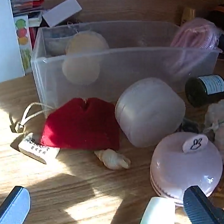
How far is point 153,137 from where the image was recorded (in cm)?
17.8

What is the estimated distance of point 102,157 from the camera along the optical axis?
17.1 centimetres

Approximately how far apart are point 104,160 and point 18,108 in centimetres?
15.5

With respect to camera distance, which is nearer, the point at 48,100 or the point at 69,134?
the point at 69,134

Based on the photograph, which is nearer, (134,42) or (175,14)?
(134,42)

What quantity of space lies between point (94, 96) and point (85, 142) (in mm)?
73

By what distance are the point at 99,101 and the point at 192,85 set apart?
13.1 cm

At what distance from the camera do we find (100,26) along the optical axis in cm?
33.1

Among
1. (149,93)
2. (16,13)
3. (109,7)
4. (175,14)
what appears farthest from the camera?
(175,14)

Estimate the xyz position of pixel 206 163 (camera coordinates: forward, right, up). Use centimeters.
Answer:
(12.9, 7.2, -3.7)

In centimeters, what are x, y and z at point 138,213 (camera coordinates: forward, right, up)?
(13.7, 2.1, -8.1)

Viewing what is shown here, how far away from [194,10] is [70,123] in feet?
1.428

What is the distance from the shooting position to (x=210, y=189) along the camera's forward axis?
12.3 centimetres

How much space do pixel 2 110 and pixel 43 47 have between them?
0.122 m

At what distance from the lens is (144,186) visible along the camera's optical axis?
0.517ft

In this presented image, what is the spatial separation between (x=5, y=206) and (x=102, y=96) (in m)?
0.183

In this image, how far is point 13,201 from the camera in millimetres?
81

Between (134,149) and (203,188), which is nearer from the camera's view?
(203,188)

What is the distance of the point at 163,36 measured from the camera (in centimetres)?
37.2

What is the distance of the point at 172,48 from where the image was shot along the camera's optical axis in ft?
0.724

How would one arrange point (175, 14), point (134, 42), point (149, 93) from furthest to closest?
1. point (175, 14)
2. point (134, 42)
3. point (149, 93)

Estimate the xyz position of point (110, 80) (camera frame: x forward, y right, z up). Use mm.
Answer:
(229, -2, 38)

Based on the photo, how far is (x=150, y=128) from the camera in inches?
6.65
